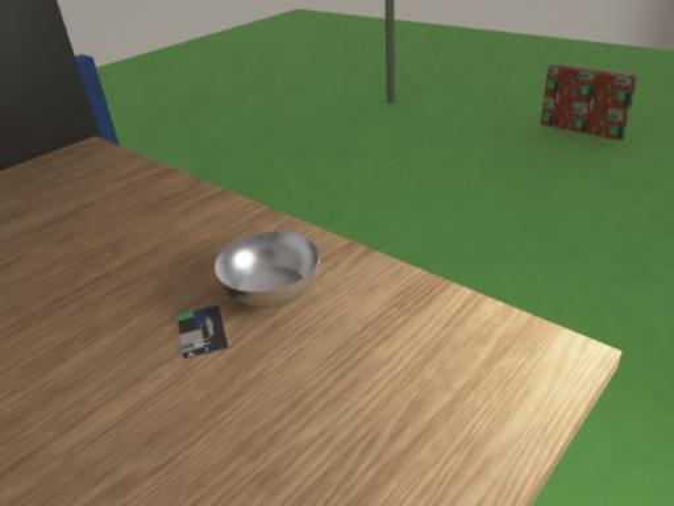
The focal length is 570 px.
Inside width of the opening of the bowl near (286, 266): 5.3 inches
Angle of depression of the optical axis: 34 deg
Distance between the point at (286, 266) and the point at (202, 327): 5.9 inches
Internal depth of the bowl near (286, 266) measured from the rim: 1.7 inches
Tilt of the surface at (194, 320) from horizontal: 0 deg
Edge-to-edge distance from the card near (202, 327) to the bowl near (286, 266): 0.9 inches
